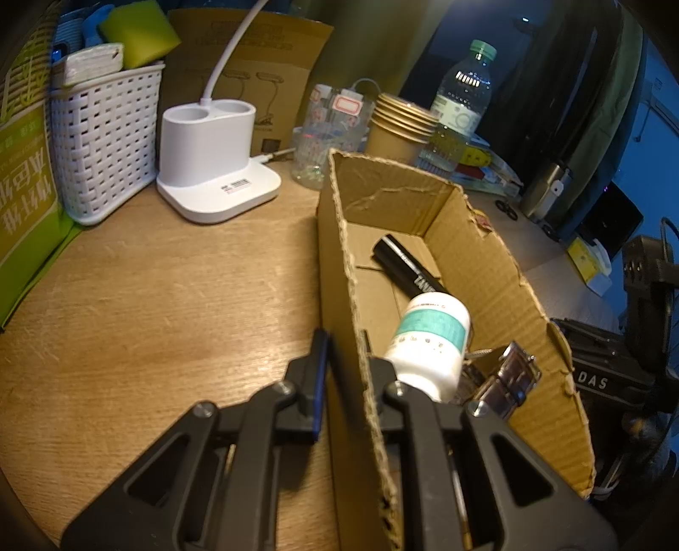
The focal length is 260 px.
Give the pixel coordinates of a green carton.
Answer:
(25, 178)

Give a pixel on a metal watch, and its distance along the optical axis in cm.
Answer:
[504, 377], 8.6 cm

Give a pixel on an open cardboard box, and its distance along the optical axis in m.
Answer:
[487,263], 0.170 m

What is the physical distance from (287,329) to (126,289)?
0.108 m

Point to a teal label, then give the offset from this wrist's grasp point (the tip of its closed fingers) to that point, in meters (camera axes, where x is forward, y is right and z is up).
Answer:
(433, 324), offset (-0.008, 0.049, 0.010)

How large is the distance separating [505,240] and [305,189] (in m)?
0.306

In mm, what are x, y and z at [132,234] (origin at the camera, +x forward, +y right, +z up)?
(150, -153, 30)

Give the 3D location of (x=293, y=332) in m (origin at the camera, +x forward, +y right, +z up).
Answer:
(0.146, -0.025, -0.034)

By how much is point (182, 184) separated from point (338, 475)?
22.9cm

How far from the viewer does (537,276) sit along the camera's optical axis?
299 millimetres

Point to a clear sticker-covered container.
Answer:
(326, 131)

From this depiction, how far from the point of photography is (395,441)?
0.066m

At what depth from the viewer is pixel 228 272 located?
0.522 feet

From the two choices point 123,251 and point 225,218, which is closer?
point 123,251

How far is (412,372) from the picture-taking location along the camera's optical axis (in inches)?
4.19

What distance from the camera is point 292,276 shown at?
0.174 meters

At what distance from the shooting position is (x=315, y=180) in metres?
0.247

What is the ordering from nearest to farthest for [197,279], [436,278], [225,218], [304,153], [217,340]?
[217,340] → [197,279] → [225,218] → [436,278] → [304,153]

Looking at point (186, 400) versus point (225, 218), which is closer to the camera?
point (186, 400)

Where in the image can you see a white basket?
(106, 143)

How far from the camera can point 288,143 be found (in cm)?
27.6

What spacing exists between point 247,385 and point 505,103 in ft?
2.708

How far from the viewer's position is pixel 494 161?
50.2 cm
